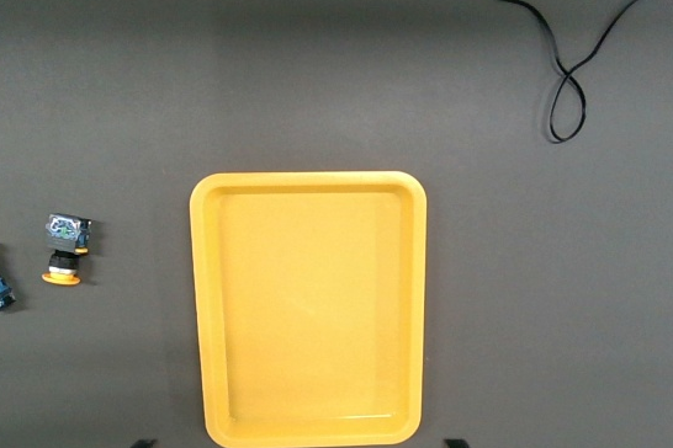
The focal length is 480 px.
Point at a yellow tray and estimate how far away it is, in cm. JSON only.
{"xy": [311, 256], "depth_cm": 57.2}
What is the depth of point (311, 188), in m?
0.54
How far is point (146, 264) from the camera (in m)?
0.57
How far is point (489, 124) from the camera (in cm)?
55.3
